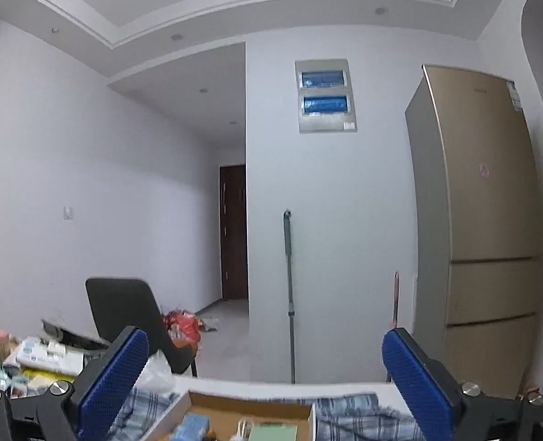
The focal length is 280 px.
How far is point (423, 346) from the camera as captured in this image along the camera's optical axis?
43.60 inches

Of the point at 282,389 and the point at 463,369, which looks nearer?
the point at 282,389

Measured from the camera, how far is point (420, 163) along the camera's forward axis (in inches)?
47.89

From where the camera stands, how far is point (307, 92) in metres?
1.53

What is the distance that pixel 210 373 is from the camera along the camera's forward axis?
6.352 ft

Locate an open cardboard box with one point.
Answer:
[305,432]

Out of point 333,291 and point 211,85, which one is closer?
point 333,291

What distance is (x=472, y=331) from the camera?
823 mm

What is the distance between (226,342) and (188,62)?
2.62 metres

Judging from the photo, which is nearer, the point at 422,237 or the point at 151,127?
the point at 422,237

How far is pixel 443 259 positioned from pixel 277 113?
3.878 ft

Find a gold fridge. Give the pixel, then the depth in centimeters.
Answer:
(482, 240), 84.2 centimeters

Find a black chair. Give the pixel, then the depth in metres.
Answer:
(129, 308), 0.991 metres

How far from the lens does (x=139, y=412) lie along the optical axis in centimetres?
35.6

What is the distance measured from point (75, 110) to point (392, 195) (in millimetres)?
2232

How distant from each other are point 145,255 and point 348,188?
202.6cm

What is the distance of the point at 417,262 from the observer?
1330mm

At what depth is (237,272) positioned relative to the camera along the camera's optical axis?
4.32 meters

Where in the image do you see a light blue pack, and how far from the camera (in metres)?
(188, 430), 0.304 metres

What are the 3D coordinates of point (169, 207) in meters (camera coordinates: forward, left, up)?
(3.020, 1.154, 0.167)

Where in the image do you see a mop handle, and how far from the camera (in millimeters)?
[290, 305], 1451 millimeters

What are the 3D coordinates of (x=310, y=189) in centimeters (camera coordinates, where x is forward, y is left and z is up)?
(150.1, -21.4, 17.3)
